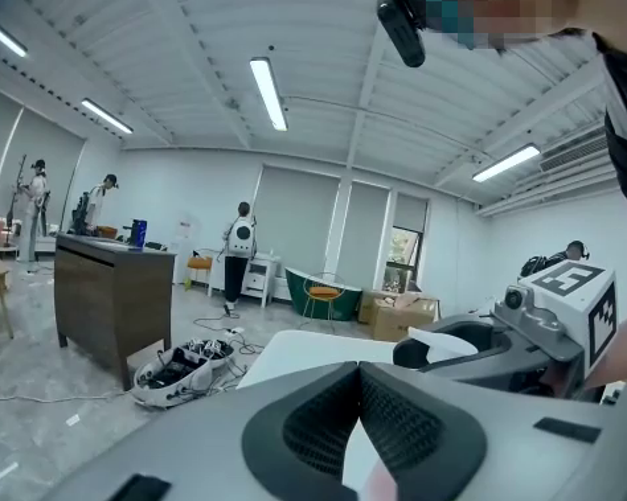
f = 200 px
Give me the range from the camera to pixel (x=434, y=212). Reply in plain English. From the lens, pixel (x=434, y=212) is about 352.9 cm away.
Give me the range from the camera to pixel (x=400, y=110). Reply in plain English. From the lens, pixel (x=400, y=110) is about 210.6 cm away.
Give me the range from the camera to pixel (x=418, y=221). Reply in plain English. From the lens, pixel (x=418, y=221) is about 372.2 cm away.
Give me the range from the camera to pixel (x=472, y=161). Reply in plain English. From the lens, pixel (x=472, y=161) is about 201.9 cm away.
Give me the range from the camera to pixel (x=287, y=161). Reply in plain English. From the lens, pixel (x=287, y=161) is about 388.0 cm away.
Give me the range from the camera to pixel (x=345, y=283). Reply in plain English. From the lens, pixel (x=345, y=283) is about 371.3 cm away.
